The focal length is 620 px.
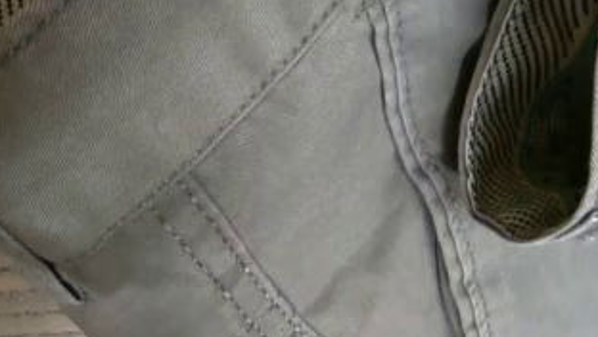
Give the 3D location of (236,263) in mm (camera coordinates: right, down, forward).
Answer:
(-15, 23, 150)

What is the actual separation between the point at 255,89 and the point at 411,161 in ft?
0.15

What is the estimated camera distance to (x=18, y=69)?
124 millimetres

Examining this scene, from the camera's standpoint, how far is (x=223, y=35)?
5.37 inches

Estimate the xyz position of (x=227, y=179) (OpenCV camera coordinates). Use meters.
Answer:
(-0.017, 0.003, 0.145)

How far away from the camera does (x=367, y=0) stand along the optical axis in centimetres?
14.7

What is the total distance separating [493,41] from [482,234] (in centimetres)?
5.2

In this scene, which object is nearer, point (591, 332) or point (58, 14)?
point (58, 14)

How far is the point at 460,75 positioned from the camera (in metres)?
0.16

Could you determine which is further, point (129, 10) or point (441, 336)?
point (441, 336)

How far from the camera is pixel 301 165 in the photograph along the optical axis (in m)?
0.15

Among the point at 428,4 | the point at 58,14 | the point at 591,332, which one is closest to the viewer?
the point at 58,14

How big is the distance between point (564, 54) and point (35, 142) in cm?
12.6

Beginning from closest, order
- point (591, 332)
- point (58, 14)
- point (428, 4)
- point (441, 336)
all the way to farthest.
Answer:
point (58, 14)
point (428, 4)
point (441, 336)
point (591, 332)

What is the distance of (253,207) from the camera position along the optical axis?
5.88 inches

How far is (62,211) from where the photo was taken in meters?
0.13

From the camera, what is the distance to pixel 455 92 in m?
0.16

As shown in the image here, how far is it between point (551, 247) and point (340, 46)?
0.09m

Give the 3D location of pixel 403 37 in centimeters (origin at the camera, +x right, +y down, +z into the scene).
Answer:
(2.4, -3.1, 15.2)

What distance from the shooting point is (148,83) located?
0.13 m

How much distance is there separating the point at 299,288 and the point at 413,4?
74 millimetres

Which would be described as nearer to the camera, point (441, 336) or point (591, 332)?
point (441, 336)

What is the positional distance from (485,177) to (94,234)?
98 mm
